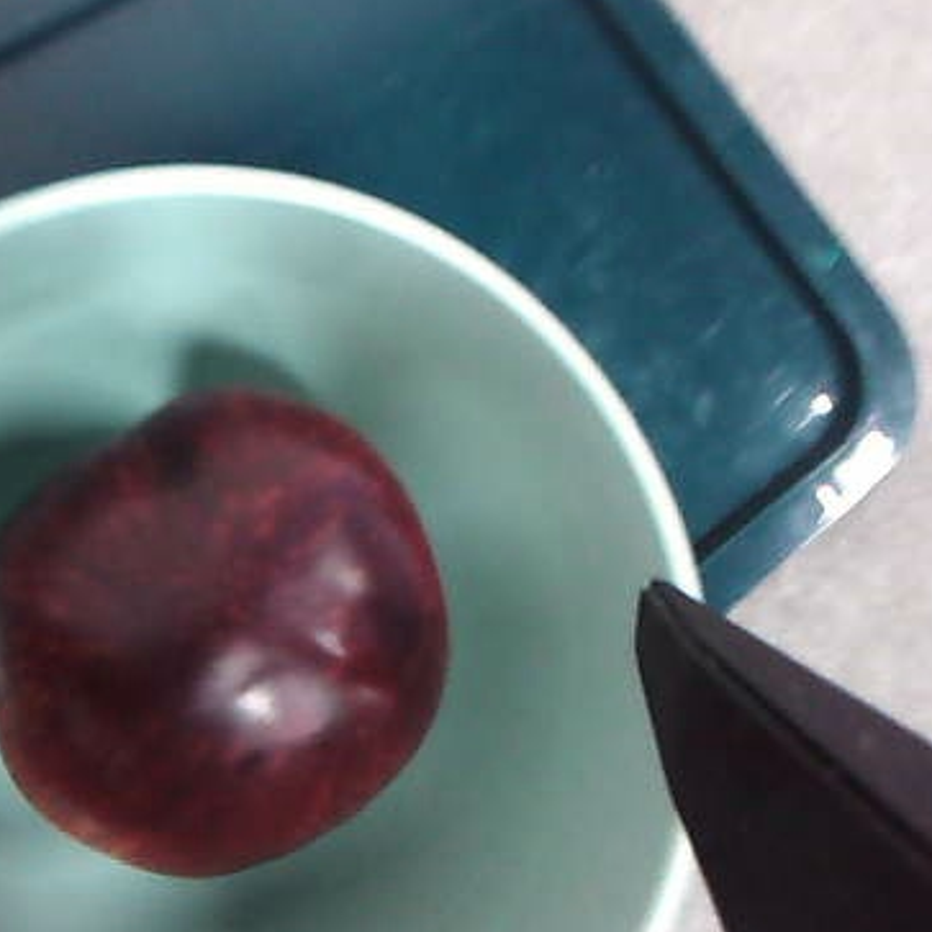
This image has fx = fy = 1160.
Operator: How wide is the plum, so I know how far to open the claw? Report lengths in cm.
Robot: about 6.1 cm
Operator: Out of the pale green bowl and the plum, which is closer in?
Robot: the plum
